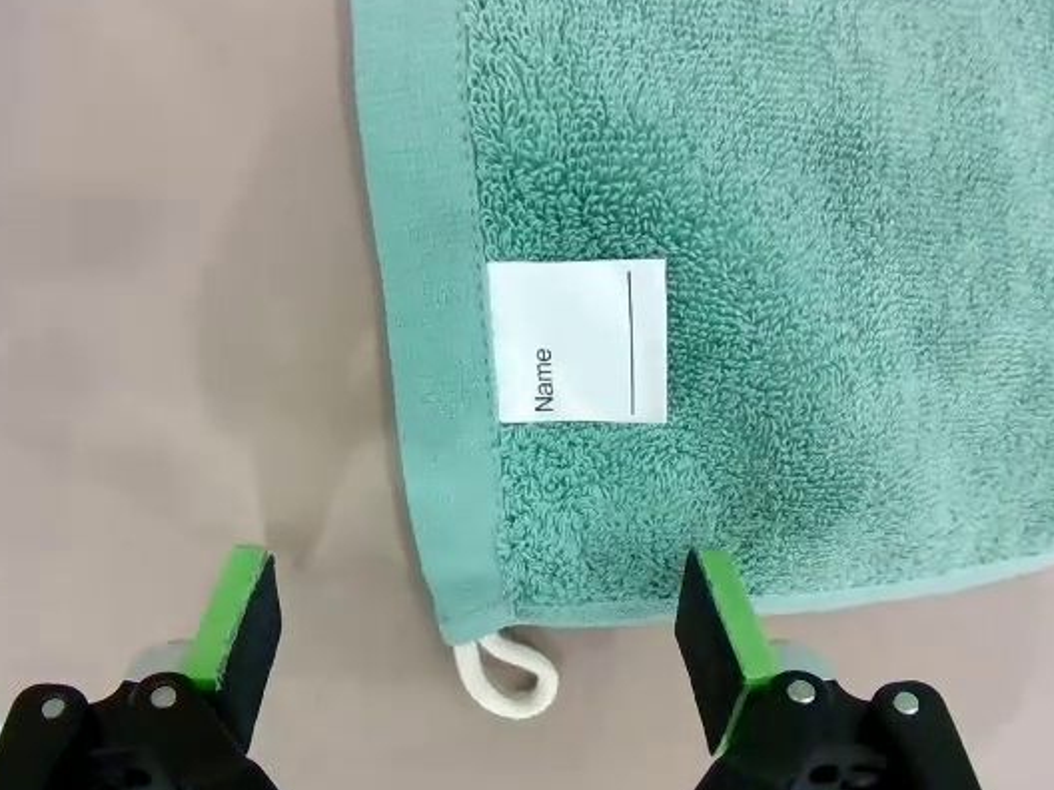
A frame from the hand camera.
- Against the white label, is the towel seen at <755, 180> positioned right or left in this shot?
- Right.
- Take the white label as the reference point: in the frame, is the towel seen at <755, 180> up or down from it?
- Up.
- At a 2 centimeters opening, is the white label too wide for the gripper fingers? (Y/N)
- Y.
